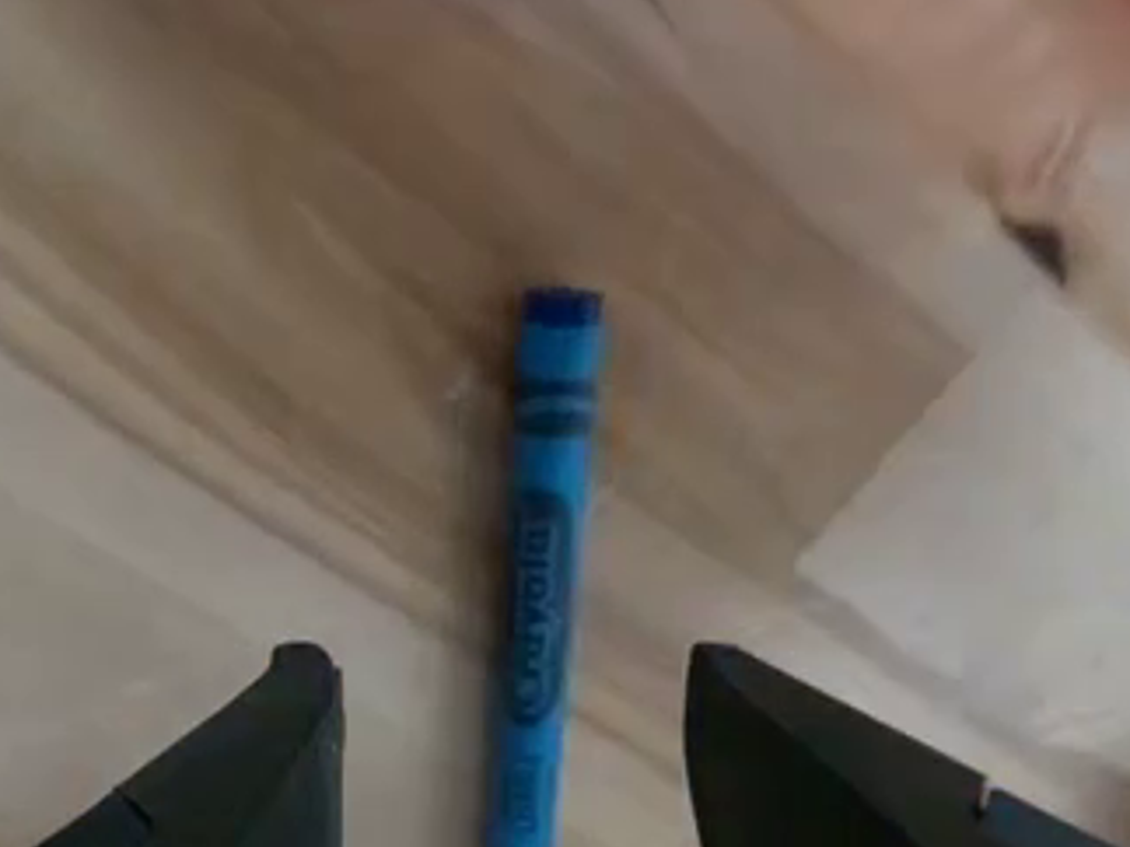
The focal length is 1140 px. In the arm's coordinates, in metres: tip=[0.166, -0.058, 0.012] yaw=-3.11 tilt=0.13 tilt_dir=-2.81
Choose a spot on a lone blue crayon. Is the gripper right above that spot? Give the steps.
Lone blue crayon: at (523, 624)
Going straight down, the gripper lands at: (485, 582)
Gap right in the image ≈ 0.004 m
Gap up in the image ≈ -0.004 m
Image right, in the arm's axes = (cos(yaw), sin(yaw)) = (cos(-3.11), sin(-3.11)) = (-1.000, -0.032)
Image up, in the arm's axes = (-sin(yaw), cos(yaw)) = (0.032, -1.000)
Move = gap right × image right + gap up × image up = 0.004 × (-1.000, -0.032) + (-0.004) × (0.032, -1.000) = (-0.004, 0.004) m
Target = tip + move = (0.166, -0.058) + (-0.004, 0.004) = (0.162, -0.054) m
Distance to move = √((-0.004)² + 0.004²) = 0.006 m
Lined up (within 0.02 m)? 0.006 < 0.02, so yes
